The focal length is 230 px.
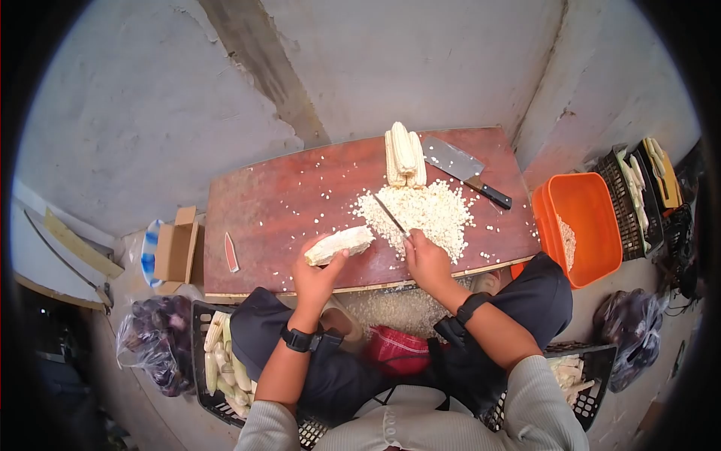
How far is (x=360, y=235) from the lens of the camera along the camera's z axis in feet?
1.382

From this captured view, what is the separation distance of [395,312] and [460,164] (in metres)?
0.512

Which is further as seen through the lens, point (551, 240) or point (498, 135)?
point (498, 135)

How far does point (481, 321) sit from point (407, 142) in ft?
1.335

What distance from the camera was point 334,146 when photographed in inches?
24.33

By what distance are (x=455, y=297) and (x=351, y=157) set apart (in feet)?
1.433

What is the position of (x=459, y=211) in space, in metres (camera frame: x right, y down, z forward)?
(0.241, -0.039, 0.525)

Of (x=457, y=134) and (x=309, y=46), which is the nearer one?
(x=309, y=46)

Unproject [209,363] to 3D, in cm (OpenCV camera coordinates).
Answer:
(-55.0, 49.7, 58.9)

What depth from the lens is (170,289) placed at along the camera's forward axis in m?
0.708

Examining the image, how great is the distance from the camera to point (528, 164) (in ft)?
1.897

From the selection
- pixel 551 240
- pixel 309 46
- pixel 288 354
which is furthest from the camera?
pixel 551 240

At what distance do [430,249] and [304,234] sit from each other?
31.4 cm

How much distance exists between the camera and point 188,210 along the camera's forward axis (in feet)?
2.542

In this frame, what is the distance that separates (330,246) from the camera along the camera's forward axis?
0.352 m

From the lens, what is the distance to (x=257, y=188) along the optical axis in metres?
0.625

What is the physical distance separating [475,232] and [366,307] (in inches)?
17.61

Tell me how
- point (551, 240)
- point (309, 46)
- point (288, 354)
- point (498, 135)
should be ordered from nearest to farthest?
point (288, 354)
point (309, 46)
point (551, 240)
point (498, 135)

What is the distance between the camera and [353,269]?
53.8 centimetres

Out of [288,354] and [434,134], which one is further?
[434,134]

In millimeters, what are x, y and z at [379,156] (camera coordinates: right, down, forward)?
(51, -187, 590)

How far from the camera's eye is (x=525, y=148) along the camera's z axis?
58.1cm

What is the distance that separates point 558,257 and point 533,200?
17.6cm
